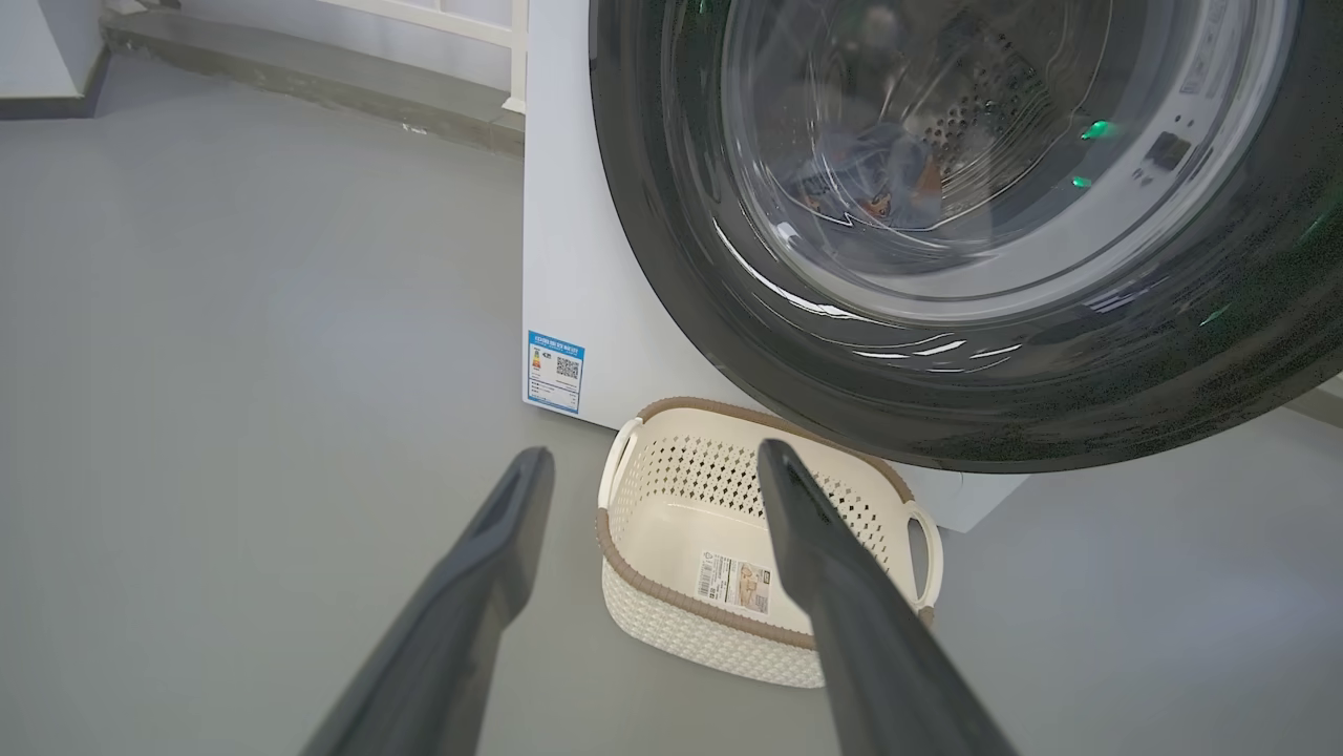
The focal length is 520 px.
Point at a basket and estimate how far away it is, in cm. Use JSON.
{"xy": [687, 476], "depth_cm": 58.4}
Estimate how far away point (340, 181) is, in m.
1.01
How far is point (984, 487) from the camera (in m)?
0.56
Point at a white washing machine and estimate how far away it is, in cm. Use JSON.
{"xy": [804, 243], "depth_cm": 44.1}
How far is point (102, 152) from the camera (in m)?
0.92
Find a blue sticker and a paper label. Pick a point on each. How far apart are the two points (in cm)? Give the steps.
Blue sticker: at (552, 355), depth ≈ 58.2 cm
Paper label: at (734, 581), depth ≈ 53.5 cm
Gap in the image plane ≈ 31.0 cm
Depth gap = 58.2 − 53.5 = 4.7 cm
Distance = √(gap in the image plane² + depth gap²) = √(31.0² + 4.7²) = 31.4 cm
